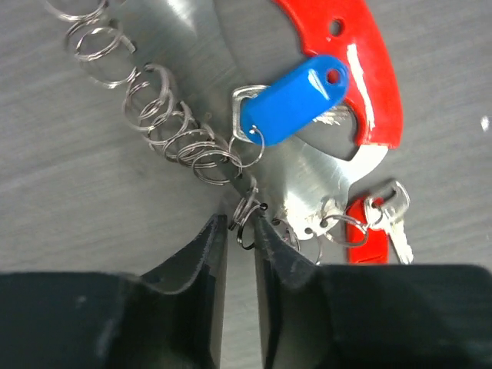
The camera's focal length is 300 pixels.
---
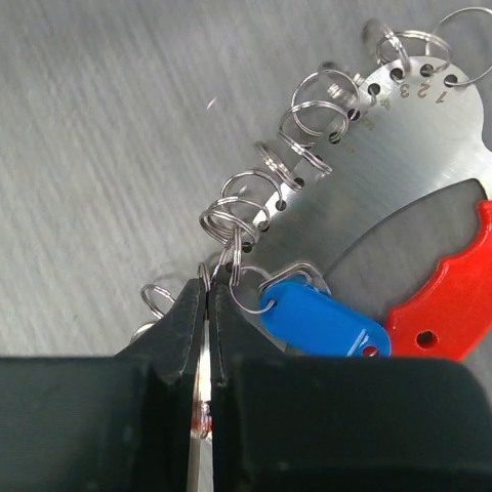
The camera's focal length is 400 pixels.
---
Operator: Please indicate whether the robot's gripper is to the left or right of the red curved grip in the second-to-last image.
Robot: Left
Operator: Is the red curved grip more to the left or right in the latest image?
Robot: Right
